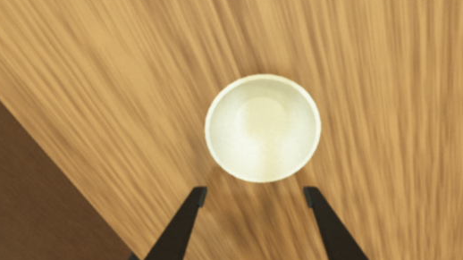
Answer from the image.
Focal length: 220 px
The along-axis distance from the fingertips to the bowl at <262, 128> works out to 7.1 centimeters.
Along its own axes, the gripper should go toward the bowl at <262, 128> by 0.7 centimeters to the right and 1.7 centimeters up.
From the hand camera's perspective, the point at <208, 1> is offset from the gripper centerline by 11.7 centimeters up.
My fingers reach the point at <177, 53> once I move 6.6 centimeters to the left, 8.1 centimeters up and 7.5 centimeters forward.
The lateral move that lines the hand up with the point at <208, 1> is 3.7 centimeters to the left.
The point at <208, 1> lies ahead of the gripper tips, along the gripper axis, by 7.7 centimeters.
